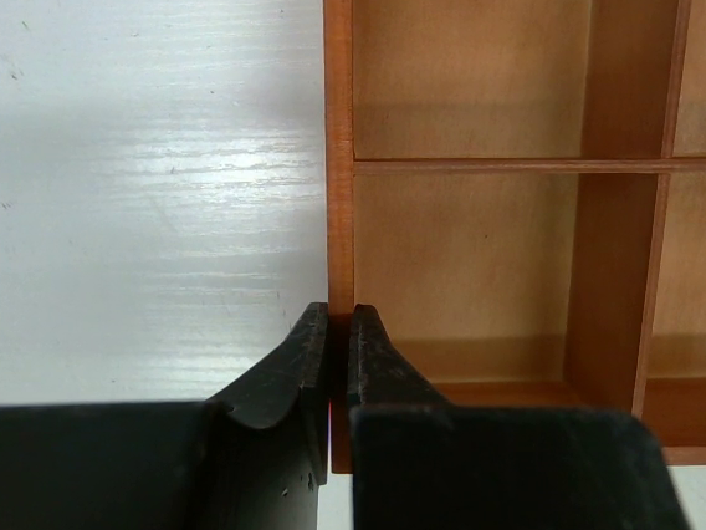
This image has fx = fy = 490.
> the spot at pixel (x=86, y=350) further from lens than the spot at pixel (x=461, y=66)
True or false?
true
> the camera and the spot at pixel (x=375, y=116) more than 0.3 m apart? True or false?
false
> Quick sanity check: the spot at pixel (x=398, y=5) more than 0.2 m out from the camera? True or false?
false
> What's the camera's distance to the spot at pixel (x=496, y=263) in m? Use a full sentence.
The spot at pixel (x=496, y=263) lies at roughly 0.172 m from the camera.
